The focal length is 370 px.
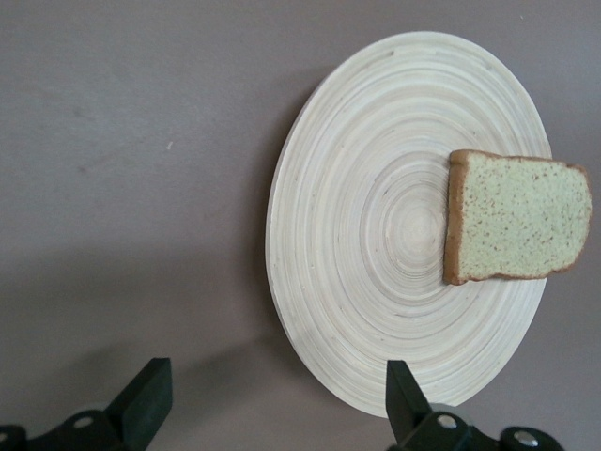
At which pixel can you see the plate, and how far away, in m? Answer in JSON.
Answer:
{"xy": [366, 243], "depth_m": 0.284}

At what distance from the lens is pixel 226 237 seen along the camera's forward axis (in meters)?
0.246

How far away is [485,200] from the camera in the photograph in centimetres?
31.0

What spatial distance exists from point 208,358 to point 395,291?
156 mm

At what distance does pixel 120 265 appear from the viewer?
21.7 centimetres

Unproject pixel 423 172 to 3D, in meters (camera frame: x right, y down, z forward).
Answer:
(0.101, -0.048, 0.305)

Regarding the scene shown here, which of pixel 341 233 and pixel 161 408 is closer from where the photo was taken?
pixel 161 408

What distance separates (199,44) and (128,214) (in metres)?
0.115

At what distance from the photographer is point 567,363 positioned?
451 mm

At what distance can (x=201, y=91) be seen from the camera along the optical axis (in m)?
0.231

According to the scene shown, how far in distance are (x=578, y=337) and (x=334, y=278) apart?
1.288 ft

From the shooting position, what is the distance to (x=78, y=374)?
21.1 centimetres

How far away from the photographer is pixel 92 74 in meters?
0.204

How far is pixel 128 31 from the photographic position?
0.210m

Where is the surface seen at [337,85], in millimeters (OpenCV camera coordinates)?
(22, -92, 232)

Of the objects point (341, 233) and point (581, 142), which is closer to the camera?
point (341, 233)

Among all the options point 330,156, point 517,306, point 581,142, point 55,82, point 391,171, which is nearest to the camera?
point 55,82

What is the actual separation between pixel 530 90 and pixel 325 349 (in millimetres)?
346
